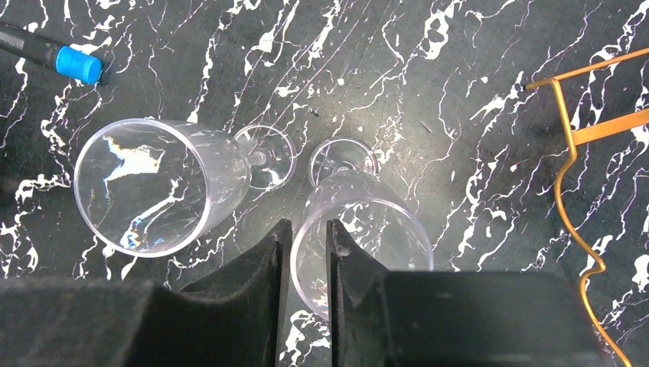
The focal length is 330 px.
In this image, the depth of the blue cap @ (68, 61) is roughly 30.8 centimetres.
In this image, the depth of the spot at (223, 257) is roughly 34.9 centimetres.
The estimated depth of the spot at (74, 112) from the camera is 33.2 centimetres.
The distance from the camera to the spot at (216, 71) is 32.1 centimetres.
